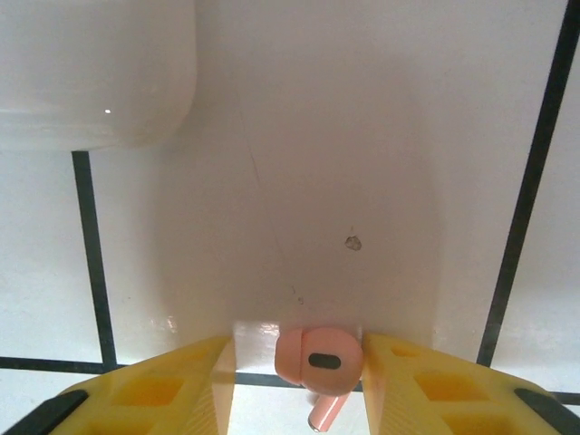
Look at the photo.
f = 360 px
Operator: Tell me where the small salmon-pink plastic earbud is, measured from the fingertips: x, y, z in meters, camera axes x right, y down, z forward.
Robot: (0.005, -0.002, -0.011)
